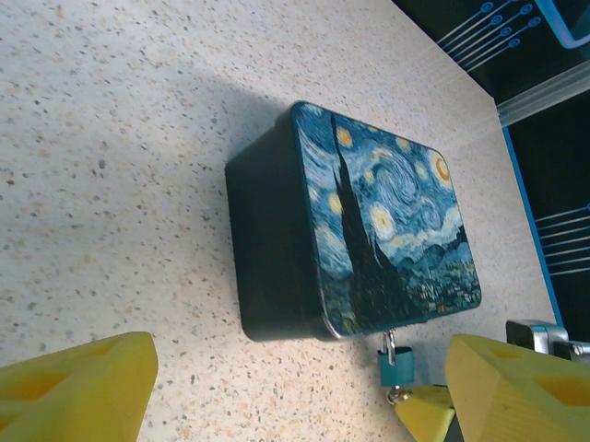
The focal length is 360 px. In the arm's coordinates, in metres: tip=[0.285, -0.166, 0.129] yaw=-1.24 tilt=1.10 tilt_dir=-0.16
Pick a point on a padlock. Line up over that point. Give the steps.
Padlock: pixel (395, 367)
Spot straight below the gripper: (138, 366)
Gap right in the image ≈ 0.161 m
Gap up in the image ≈ 0.004 m
Image right, in the arm's axes = (cos(yaw), sin(yaw)) = (cos(-1.24), sin(-1.24)) = (0.325, -0.946)
Image up, in the arm's axes = (-sin(yaw), cos(yaw)) = (0.946, 0.325)
Move = gap right × image right + gap up × image up = 0.161 × (0.325, -0.946) + 0.004 × (0.946, 0.325) = (0.056, -0.151) m
Goal = tip + move = (0.285, -0.166) + (0.056, -0.151) = (0.341, -0.317) m
Length of the move = √(0.056² + (-0.151)²) = 0.161 m
Already lined up (within 0.02 m)? 0.161 ≥ 0.02, so no
